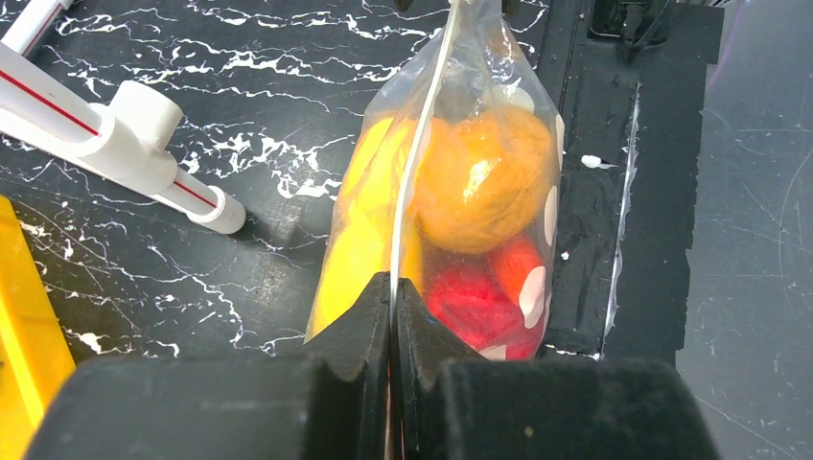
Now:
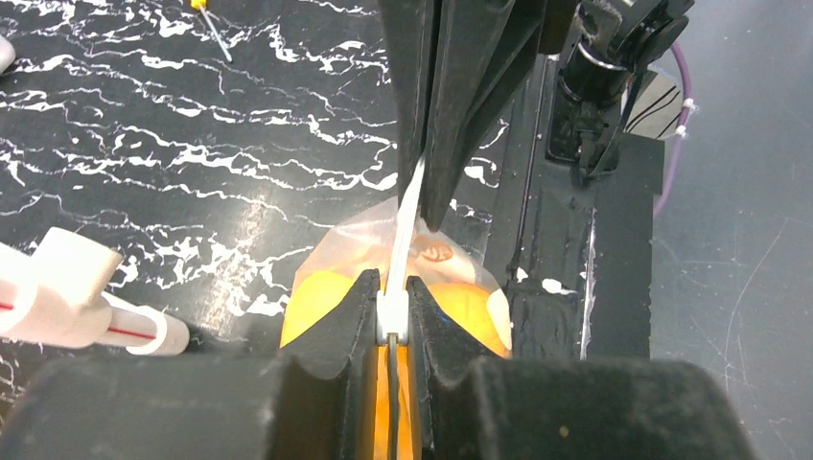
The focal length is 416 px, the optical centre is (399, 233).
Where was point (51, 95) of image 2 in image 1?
[115, 17]
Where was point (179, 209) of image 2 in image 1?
[232, 109]
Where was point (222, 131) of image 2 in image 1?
[267, 36]
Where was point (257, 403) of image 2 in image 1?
on the gripper
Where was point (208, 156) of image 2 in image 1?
[255, 60]
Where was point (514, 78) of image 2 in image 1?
moved
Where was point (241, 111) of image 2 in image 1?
[283, 16]
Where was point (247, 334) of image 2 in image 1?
[296, 215]
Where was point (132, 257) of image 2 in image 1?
[193, 153]
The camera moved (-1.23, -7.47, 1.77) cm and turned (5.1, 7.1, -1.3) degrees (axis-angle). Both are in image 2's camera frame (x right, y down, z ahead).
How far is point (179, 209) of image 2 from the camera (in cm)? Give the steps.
In image 1: (232, 109)
Lens distortion: small
With the camera's turn undone = (232, 109) rotated by (-5.1, -7.1, 1.3) degrees = (176, 138)
Shift in y = 138 - 209 = -71 px
Pixels from centre = 138 - 233 = -95 px
Depth = (focal length * move down - pixels from centre * move ahead) / shift = (416 * (-7.47) - (-95) * 1.77) / (-71) = (-3107.52 - (-168.15)) / (-71) = -2939.37 / (-71) = 41.4 cm
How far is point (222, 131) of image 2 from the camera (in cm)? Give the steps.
In image 1: (267, 36)
Lens distortion: small
With the camera's turn undone = (267, 36) rotated by (-5.1, -7.1, 1.3) degrees = (218, 68)
Shift in y = 68 - 131 = -63 px
Pixels from centre = 68 - 233 = -165 px
Depth = (focal length * move down - pixels from centre * move ahead) / shift = (416 * (-7.47) - (-165) * 1.77) / (-63) = (-3107.52 - (-292.05)) / (-63) = -2815.47 / (-63) = 44.7 cm
